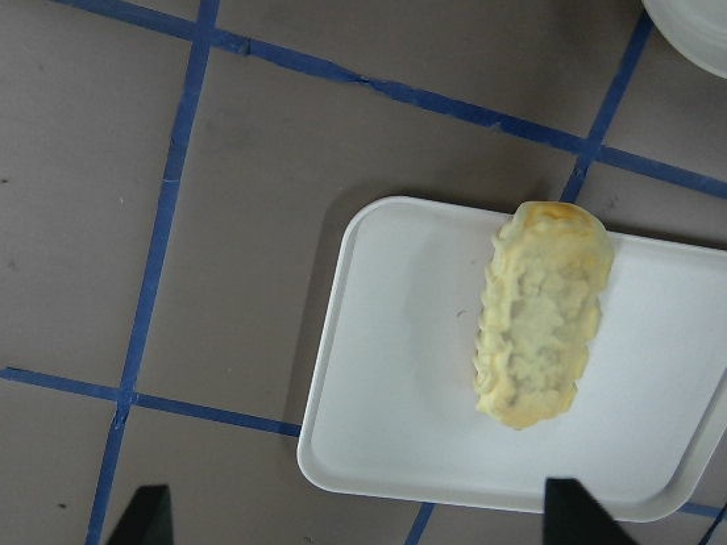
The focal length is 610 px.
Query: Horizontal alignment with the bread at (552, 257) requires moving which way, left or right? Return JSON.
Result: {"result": "right"}
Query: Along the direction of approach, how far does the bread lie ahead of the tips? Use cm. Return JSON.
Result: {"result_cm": 18.4}
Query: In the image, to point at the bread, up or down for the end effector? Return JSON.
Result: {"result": "up"}
